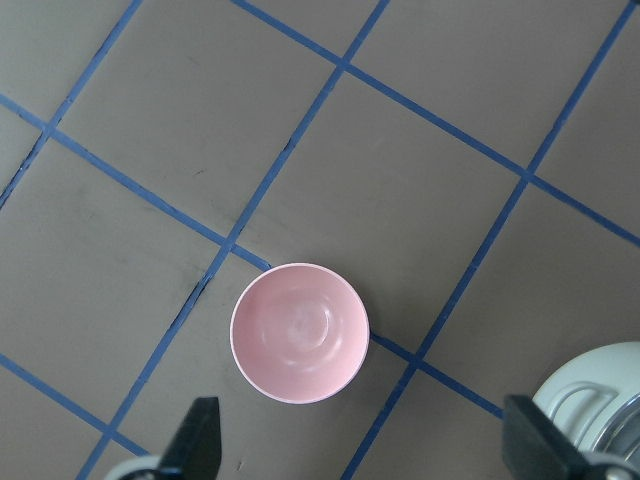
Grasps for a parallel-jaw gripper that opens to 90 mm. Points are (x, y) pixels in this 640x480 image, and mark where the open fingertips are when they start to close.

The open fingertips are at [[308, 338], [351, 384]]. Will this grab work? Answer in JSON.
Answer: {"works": true}

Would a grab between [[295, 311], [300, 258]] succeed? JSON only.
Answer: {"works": true}

